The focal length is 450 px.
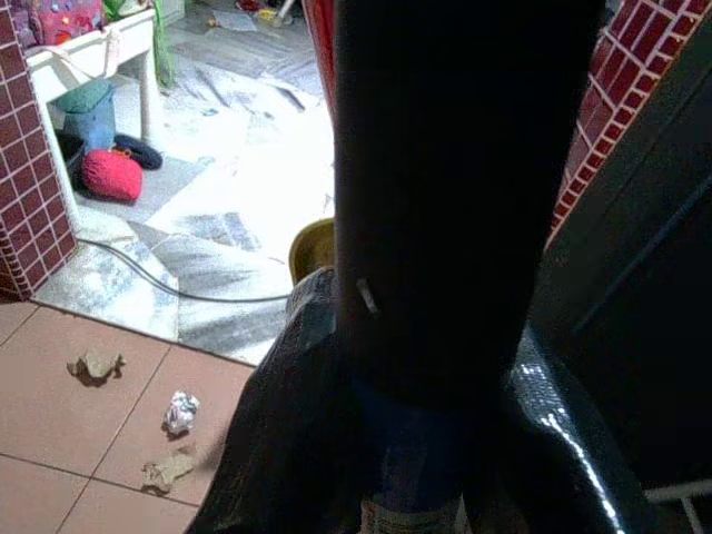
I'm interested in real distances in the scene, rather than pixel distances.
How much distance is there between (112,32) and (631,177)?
108.4 cm

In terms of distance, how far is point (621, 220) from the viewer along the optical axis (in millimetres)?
613

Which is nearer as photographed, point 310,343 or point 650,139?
point 310,343

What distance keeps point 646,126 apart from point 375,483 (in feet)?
1.984

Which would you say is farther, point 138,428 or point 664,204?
point 138,428

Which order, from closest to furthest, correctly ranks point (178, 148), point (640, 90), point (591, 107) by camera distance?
point (640, 90) → point (591, 107) → point (178, 148)

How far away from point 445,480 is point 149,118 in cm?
143.2

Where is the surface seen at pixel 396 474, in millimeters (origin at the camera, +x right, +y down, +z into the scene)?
(6, 30, 64)

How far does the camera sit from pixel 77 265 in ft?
3.317

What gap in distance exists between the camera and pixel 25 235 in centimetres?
87.1

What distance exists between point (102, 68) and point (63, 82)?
12.7 centimetres

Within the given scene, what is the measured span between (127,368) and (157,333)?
3.58 inches

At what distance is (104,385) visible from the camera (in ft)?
2.783

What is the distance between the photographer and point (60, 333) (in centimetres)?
89.6

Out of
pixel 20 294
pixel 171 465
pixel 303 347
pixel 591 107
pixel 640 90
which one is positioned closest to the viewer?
pixel 303 347

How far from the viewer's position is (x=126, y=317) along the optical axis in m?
0.946

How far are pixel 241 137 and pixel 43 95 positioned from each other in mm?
695

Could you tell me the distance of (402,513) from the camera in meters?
0.069

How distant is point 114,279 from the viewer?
1.006 meters

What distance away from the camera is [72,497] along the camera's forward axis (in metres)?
0.730

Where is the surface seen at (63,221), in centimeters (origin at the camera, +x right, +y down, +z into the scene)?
(-62.2, -8.8, 96.9)

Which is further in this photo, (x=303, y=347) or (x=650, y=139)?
(x=650, y=139)

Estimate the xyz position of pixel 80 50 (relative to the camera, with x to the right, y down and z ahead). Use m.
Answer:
(-0.567, -0.442, 0.939)
